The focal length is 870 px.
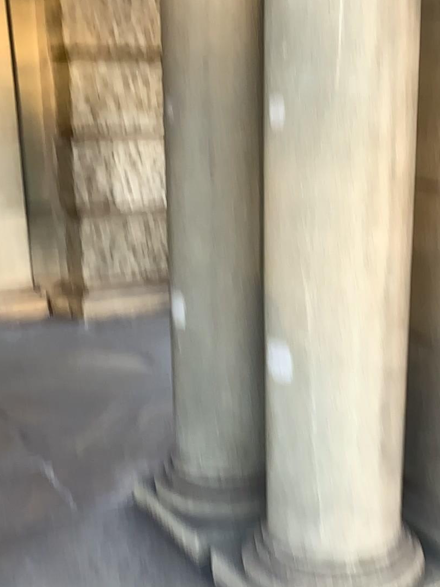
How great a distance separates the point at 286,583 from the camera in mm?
2501

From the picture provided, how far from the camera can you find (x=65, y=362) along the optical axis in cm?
500

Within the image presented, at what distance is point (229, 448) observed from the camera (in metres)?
3.09

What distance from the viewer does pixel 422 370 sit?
2.87 metres

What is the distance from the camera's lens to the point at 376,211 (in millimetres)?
2278

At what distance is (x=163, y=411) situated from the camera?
4.19m

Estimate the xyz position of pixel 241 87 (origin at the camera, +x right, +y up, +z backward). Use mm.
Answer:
(70, 652, -2793)

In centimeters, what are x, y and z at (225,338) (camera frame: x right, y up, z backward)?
(2, -15, -299)

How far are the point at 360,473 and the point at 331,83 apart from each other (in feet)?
3.53

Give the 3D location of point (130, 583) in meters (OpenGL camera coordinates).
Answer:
(-0.29, -0.93, -2.79)

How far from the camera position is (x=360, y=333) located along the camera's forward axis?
234cm

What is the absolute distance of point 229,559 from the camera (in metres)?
2.73

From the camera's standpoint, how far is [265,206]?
2.40 m
